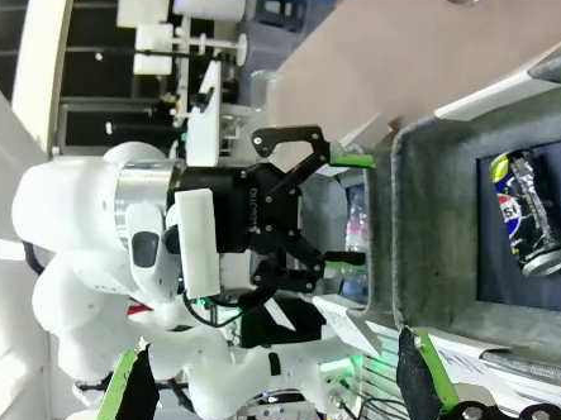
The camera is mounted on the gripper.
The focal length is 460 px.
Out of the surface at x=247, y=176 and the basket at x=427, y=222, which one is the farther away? the basket at x=427, y=222
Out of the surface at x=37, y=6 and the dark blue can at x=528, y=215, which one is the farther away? the surface at x=37, y=6
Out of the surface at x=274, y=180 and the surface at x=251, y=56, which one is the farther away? the surface at x=251, y=56
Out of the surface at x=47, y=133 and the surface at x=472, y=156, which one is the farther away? the surface at x=47, y=133
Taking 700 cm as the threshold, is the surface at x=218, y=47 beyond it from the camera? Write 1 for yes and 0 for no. 0
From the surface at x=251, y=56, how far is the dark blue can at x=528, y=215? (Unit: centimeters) 484.7 cm
